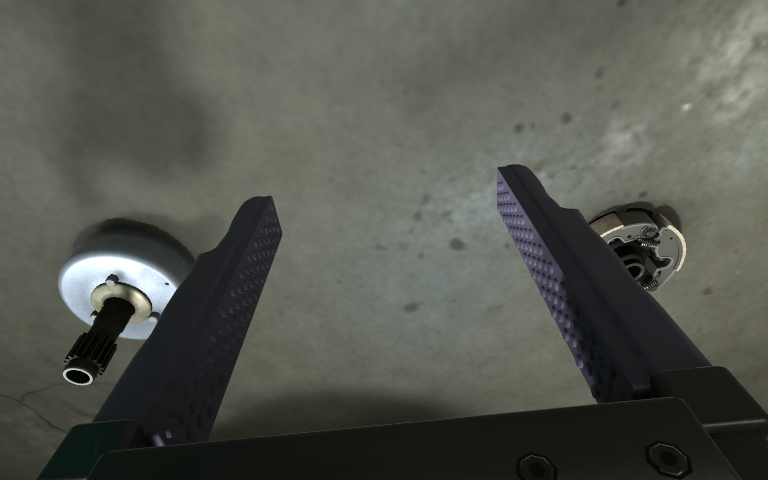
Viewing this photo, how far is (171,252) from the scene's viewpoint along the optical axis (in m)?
0.413

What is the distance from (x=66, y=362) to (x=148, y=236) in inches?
4.64

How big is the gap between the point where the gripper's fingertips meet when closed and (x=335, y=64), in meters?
0.200

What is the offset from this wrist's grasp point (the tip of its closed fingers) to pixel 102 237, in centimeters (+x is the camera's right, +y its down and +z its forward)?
(-24.6, 1.2, 22.9)

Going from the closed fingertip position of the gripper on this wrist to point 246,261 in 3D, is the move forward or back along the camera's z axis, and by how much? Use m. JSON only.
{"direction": "back", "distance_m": 0.036}

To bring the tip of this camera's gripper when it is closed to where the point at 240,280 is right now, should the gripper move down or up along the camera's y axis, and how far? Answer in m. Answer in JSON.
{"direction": "down", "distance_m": 0.025}

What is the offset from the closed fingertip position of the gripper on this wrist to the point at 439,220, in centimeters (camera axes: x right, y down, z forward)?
(5.0, -0.4, 24.7)

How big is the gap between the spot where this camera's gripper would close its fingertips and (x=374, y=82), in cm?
19.9

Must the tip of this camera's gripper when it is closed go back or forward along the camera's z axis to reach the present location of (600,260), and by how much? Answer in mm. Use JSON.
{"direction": "back", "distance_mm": 63}

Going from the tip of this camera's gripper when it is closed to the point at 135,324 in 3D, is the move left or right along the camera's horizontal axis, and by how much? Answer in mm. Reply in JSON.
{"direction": "left", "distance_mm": 235}

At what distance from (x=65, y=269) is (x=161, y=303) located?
8.1 cm

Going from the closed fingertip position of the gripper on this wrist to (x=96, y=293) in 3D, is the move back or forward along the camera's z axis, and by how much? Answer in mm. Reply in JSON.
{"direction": "forward", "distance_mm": 230}

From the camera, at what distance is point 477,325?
501 millimetres

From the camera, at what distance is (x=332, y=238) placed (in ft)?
1.388

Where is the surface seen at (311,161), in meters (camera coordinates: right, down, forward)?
(-0.060, -0.065, 0.375)

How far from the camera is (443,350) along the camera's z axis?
0.525 metres

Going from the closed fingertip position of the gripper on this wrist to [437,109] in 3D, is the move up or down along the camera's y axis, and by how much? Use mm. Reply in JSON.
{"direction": "up", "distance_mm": 87}

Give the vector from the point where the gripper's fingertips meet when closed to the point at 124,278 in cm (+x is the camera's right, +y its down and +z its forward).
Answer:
(-22.6, 4.7, 22.7)

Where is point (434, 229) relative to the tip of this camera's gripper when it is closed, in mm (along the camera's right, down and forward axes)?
(46, 4, 253)

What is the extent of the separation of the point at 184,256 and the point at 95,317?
87mm
